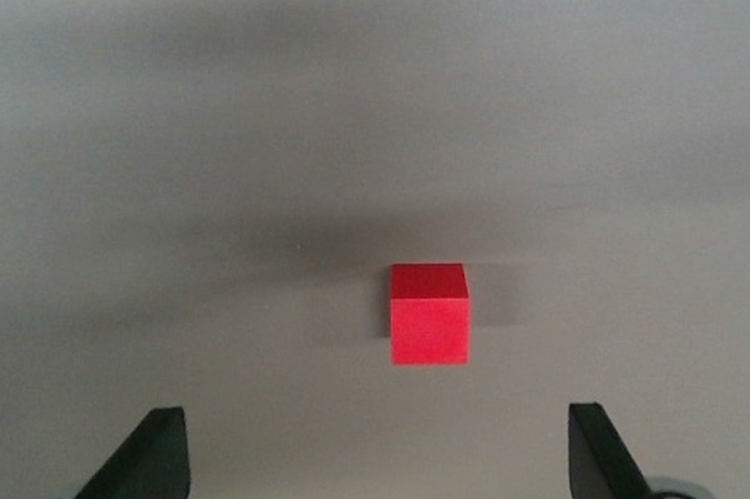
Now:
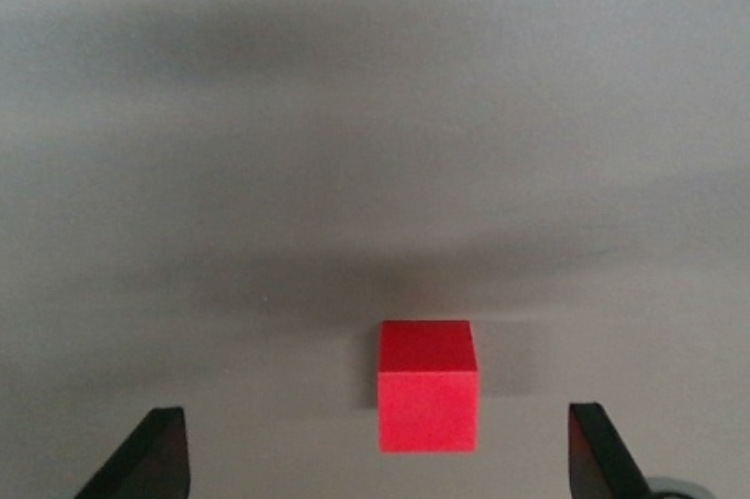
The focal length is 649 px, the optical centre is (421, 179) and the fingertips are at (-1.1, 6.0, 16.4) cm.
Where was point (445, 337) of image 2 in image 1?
[443, 277]
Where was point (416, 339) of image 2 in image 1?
[418, 279]
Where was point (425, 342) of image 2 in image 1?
[425, 282]
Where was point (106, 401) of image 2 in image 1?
[134, 334]
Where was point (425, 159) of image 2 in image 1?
[423, 131]
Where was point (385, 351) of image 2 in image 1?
[392, 289]
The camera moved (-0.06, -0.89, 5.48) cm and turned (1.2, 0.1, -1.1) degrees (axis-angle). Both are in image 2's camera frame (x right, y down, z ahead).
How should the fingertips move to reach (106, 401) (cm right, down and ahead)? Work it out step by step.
In image 1: (134, 334)
Lens distortion: small
Corrected for the turn = (134, 334) rotated by (-1.2, -0.1, 1.1) degrees = (128, 343)
Disparity in y = 343 - 401 = -58 px
Pixels from centre = 343 - 179 = 164 px
Depth = (focal length · move down - pixels from centre · move ahead) / disparity = (649 · (-0.89) - 164 · 5.48) / (-58) = (-577.61 - 898.72) / (-58) = -1476.33 / (-58) = 25.5 cm
Right of the camera = (x - centre x) · depth / focal length = (106 - 421) · 25.5 / 649 = -12.4 cm
Down from the camera = (y - centre y) · depth / focal length = (401 - 179) · 25.5 / 649 = 8.7 cm
From the fingertips = (right, down, depth) - fingertips = (-12.4, 8.7, 25.5) - (-1.1, 6.0, 16.4) = (-11.3, 2.7, 9.1) cm
Between the fingers? no
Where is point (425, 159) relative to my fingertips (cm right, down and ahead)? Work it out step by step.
In image 1: (423, 131)
Lens distortion: small, but there's too little parallax to triangulate reliably
Estimated depth ≈ 23.5 cm
Right of the camera = (x - centre x) · depth / focal length = (425 - 421) · 23.5 / 649 = 0.1 cm
Down from the camera = (y - centre y) · depth / focal length = (159 - 179) · 23.5 / 649 = -0.7 cm
From the fingertips = (right, down, depth) - fingertips = (0.1, -0.7, 23.5) - (-1.1, 6.0, 16.4) = (1.2, -6.7, 7.1) cm
Between the fingers? no
